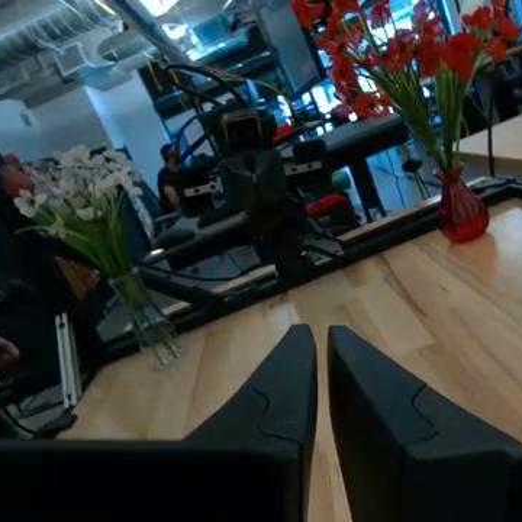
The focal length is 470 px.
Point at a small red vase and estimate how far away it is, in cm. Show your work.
Pixel: (463, 212)
Edges: (457, 167), (466, 241)
Apparent span = sqrt((466 - 457)**2 + (241 - 167)**2) = 75 px
Actual span ~ 10.1 cm
Distance from the camera = focal length * actual span / apparent span = 470 * 10.1 / 75 = 63.3 cm
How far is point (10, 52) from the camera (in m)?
4.338
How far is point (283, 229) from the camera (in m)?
0.740
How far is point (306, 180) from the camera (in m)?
0.589
